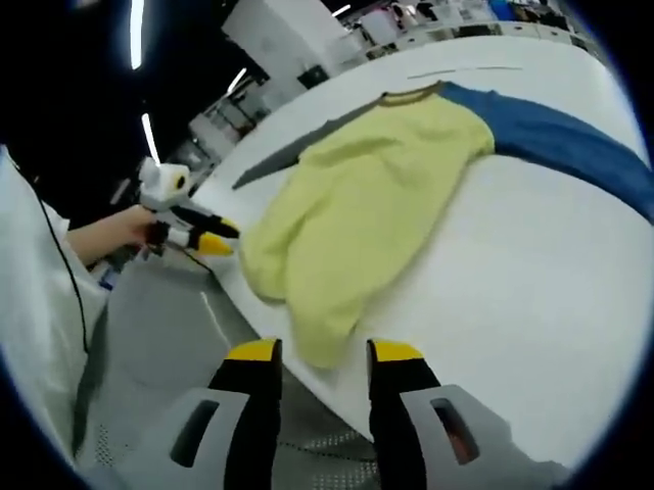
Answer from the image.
### is the camera less than 0.2 m away from the spot at pixel 414,106
no

### Let me know the depth of the spot at pixel 206,140.
4.870 m

### Is the spot at pixel 312,106 or is the spot at pixel 203,201 the farther one from the camera?
the spot at pixel 203,201

### Find the distance between the spot at pixel 315,167 and the camera.
0.310 m

### The spot at pixel 331,75 — depth?
2.178 m

### Depth of the spot at pixel 416,143 from the viewer?
0.202 m

### Based on this photo, what's the distance between the spot at pixel 312,106 and the spot at pixel 206,140?
5.752 m

